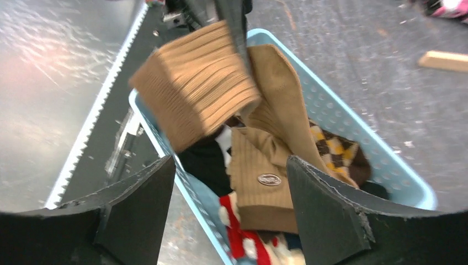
[request] Answer farther or closer: relative to the camera, which way must the light blue basket near [411, 193] move to reach the tan ribbed sock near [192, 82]?
[reply] closer
[request] From this view, does the tan ribbed sock appear narrower than 1 inch? Reply YES or NO.
[reply] NO
[request] For moving the light blue basket near [411, 193] to the tan ribbed sock, state the direction in the image: up or down.
[reply] up
[request] What horizontal direction, left or right, takes the tan ribbed sock to the light blue basket near [411, 193] in this picture?
[reply] right
